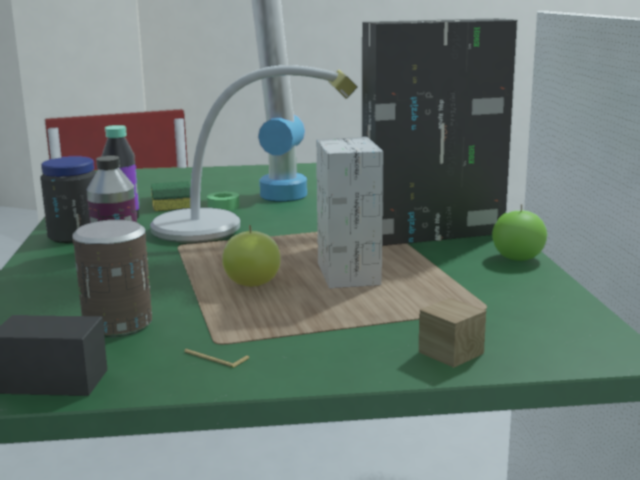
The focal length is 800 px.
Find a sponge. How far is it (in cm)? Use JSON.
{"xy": [171, 195], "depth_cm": 133.0}
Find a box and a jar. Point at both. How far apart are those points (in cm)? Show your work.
Box: at (440, 123), depth ≈ 109.8 cm
Jar: at (66, 196), depth ≈ 113.9 cm
Difference across the image ≈ 53.3 cm
Depth difference = 113.9 − 109.8 = 4.1 cm
Straight-line distance = √(difference across the image² + depth difference²) = √(53.3² + 4.1²) = 53.5 cm
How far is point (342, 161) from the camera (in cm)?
92.8
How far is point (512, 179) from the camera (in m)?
3.531
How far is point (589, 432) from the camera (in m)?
1.483
